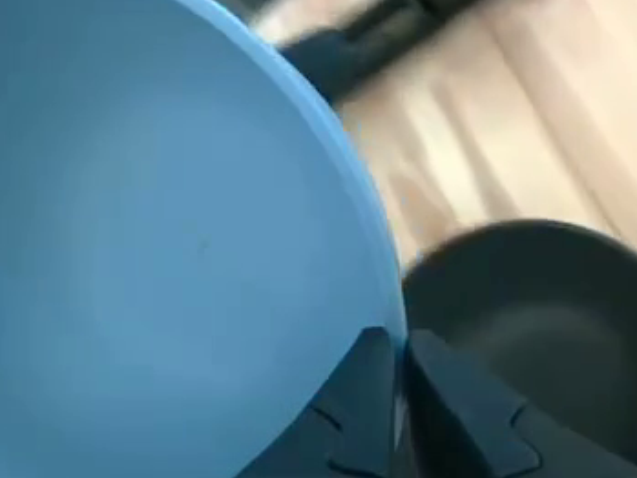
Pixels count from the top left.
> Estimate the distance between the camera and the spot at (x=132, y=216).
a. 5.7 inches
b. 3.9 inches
a.
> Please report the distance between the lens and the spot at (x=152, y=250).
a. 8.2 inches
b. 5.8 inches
b.
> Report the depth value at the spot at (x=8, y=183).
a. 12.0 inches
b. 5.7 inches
b.
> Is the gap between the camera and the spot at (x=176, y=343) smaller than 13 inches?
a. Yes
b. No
a.
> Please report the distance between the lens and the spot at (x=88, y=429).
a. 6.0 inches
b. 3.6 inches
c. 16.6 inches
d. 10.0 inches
a.
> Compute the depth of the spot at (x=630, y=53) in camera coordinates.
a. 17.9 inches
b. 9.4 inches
a.
